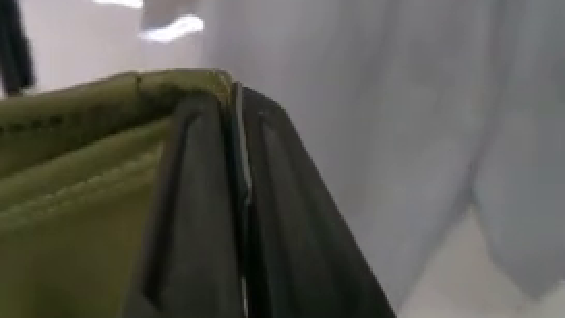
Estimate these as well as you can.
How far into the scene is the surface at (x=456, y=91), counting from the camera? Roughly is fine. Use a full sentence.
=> The estimated depth of the surface at (x=456, y=91) from the camera is 44 cm.
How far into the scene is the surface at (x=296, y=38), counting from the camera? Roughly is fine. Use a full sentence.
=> The estimated depth of the surface at (x=296, y=38) from the camera is 36 cm.
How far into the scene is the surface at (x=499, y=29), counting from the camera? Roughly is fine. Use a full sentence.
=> The estimated depth of the surface at (x=499, y=29) from the camera is 40 cm.
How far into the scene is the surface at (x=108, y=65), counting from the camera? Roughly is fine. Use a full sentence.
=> The estimated depth of the surface at (x=108, y=65) from the camera is 143 cm.
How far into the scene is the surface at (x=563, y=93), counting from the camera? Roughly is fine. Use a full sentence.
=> The estimated depth of the surface at (x=563, y=93) from the camera is 48 cm.
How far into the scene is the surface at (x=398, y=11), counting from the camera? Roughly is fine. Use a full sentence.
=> The estimated depth of the surface at (x=398, y=11) from the camera is 37 cm.
